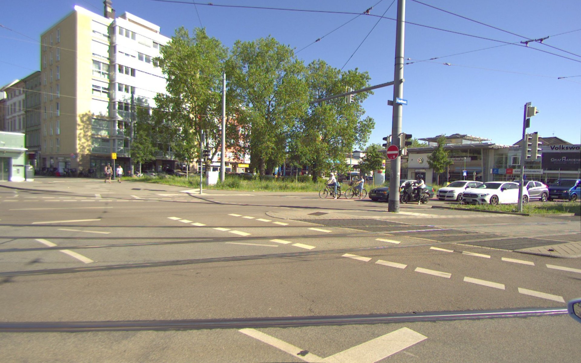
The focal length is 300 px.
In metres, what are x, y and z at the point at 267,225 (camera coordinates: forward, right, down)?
(8.93, -0.75, 1.20)

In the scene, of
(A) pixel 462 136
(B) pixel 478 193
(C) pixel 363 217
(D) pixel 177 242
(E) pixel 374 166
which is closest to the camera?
(D) pixel 177 242

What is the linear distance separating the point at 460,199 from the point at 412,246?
13.6 meters

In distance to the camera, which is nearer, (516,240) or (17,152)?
(516,240)

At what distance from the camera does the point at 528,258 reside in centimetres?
606

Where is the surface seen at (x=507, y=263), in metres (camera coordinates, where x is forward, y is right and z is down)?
(5.71, 4.13, 1.46)

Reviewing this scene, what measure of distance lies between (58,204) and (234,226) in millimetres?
8854

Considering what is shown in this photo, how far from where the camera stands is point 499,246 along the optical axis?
692cm

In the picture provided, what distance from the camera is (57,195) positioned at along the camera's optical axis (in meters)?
16.5

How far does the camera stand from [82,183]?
90.3ft

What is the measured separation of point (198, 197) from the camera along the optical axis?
61.8ft

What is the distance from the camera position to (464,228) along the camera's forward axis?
31.2 ft

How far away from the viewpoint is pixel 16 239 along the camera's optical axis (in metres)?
6.56

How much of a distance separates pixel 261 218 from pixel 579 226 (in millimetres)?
11237

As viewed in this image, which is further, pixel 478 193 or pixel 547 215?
pixel 478 193

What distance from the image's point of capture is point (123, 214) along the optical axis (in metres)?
10.1

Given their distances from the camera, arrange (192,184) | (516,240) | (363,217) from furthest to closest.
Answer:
(192,184) → (363,217) → (516,240)

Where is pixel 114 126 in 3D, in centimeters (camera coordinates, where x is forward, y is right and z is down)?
(4505, -2701, -835)

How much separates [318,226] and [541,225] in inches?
326

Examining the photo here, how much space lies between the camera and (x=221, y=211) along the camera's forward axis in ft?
37.6

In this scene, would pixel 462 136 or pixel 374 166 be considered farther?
pixel 462 136

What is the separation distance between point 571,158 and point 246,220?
56760mm

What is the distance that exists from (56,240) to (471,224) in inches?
466
